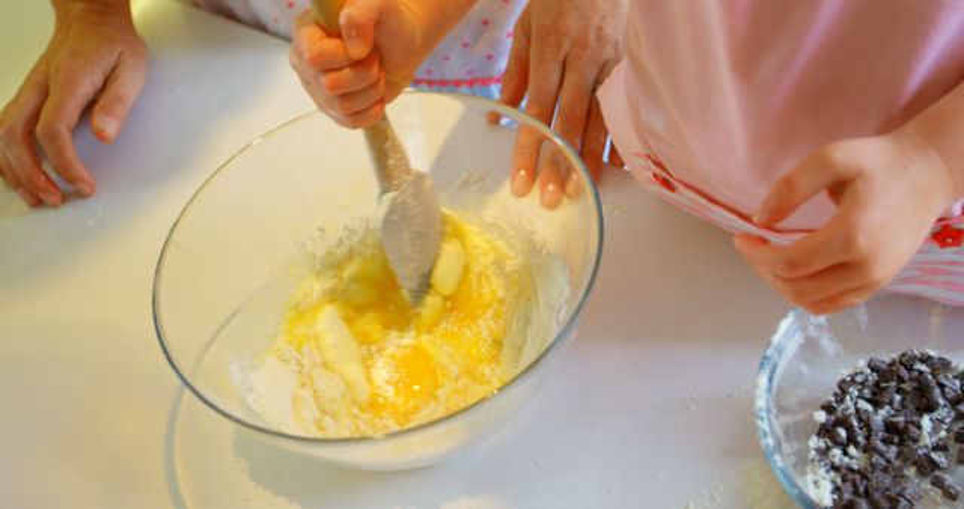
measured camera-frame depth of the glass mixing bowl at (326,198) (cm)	74.4
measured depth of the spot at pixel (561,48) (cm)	79.5
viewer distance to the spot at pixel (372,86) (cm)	64.1
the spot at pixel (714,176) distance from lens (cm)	69.3
